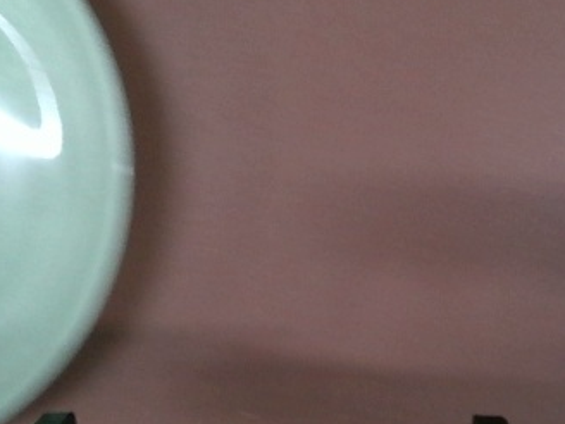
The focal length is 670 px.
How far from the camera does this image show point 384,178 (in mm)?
233

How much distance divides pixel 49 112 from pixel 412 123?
0.125 m

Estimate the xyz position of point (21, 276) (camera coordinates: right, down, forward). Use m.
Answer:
(-0.090, 0.022, 0.236)

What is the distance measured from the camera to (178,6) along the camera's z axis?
0.762 ft

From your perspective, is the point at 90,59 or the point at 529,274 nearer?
the point at 90,59

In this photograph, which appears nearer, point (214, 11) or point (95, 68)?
point (95, 68)

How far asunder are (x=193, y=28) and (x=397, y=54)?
71mm

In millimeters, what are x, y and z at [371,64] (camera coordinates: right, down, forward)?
(31, -51, 231)

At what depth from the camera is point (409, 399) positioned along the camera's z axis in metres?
0.238

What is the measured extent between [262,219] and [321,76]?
54 mm

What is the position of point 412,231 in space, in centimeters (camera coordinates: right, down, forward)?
(4.6, 0.7, 23.4)

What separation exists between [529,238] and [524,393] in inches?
2.20

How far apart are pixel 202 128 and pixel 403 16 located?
0.264 ft

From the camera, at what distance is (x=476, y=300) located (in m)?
0.235

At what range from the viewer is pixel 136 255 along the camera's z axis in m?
0.238

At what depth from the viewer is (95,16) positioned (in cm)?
23.4

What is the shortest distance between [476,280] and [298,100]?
89 millimetres

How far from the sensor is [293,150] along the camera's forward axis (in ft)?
0.767

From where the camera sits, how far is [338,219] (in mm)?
235

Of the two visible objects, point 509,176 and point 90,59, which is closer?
point 90,59

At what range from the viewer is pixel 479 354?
0.236 metres
